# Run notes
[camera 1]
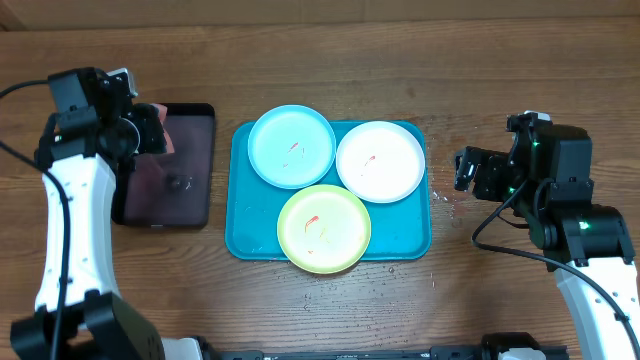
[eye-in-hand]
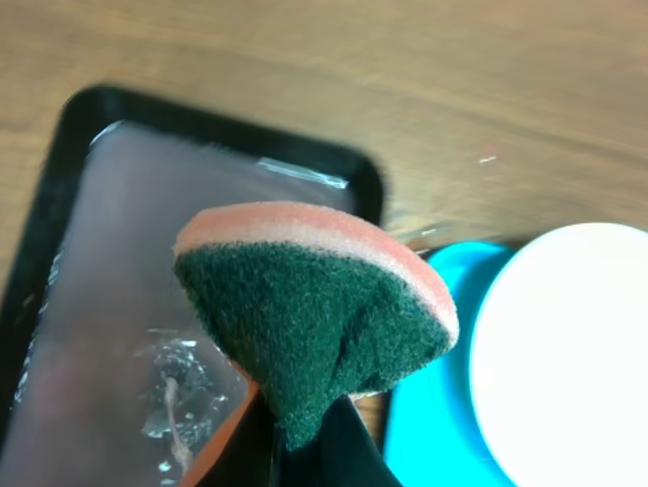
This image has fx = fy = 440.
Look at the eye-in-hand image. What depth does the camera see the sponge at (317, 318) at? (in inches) Around 2.8 in.
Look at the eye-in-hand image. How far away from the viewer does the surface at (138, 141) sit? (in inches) Around 10.5 in.
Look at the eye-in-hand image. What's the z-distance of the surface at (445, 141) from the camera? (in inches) Around 12.8 in.
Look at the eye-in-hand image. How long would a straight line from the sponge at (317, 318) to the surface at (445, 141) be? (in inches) Around 11.1 in.
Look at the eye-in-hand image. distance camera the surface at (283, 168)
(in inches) Around 11.3 in.
